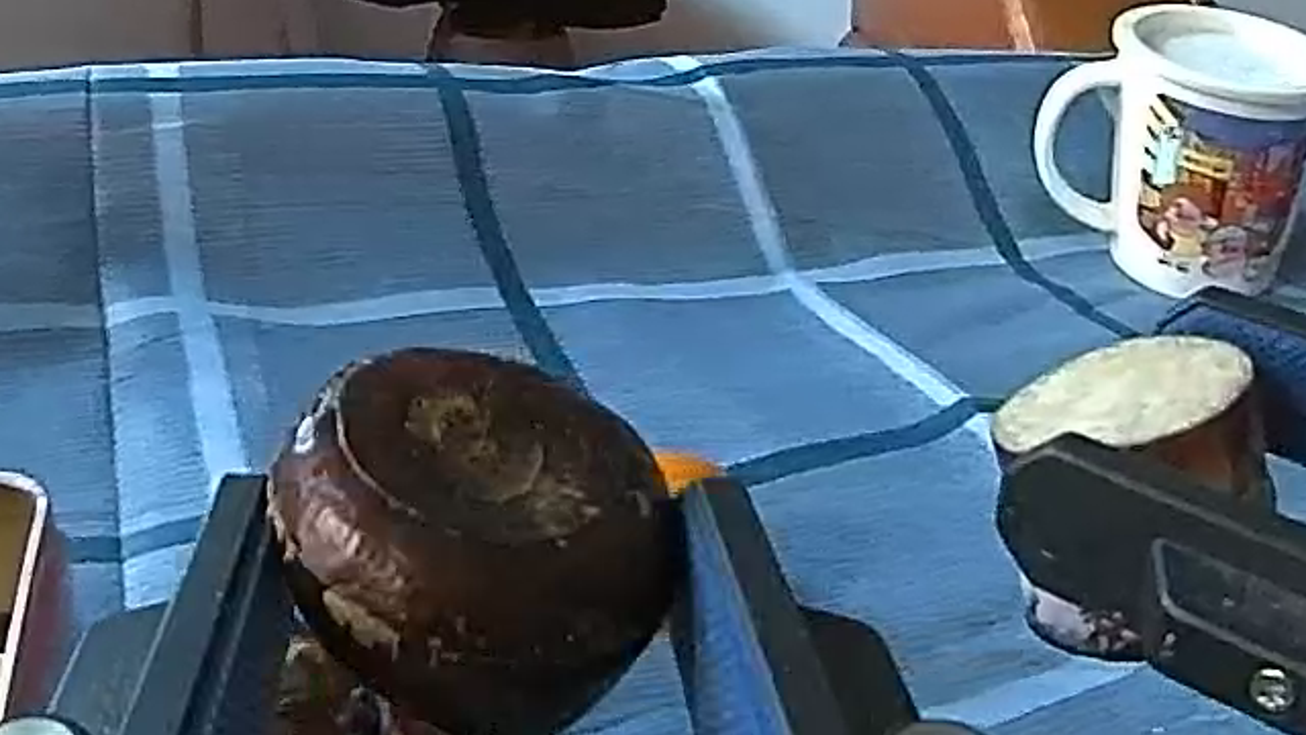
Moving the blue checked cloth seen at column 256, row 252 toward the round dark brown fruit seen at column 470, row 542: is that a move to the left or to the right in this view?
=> right
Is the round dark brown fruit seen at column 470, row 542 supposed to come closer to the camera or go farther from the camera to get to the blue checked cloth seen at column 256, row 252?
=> farther
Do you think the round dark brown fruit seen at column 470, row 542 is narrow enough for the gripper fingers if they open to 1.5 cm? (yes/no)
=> no
